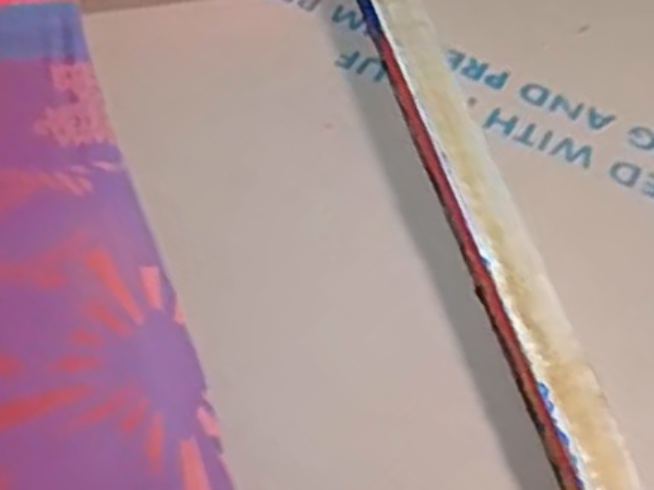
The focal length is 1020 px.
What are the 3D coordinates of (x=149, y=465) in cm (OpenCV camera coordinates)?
(-10.6, 13.2, 59.7)

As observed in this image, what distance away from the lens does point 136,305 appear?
0.672m

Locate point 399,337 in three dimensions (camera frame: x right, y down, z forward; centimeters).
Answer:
(5.1, 6.7, 72.6)

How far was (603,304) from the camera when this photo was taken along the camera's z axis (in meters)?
0.747

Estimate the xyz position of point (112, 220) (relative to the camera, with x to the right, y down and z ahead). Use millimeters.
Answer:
(-149, -15, 714)

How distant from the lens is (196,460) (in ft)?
1.981

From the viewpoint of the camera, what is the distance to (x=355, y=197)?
0.794 m

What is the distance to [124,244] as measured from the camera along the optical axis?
70.2 cm

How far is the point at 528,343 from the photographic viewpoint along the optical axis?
2.259ft

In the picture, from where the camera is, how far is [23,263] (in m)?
0.684

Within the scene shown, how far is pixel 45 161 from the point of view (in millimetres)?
740

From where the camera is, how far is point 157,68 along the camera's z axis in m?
0.875
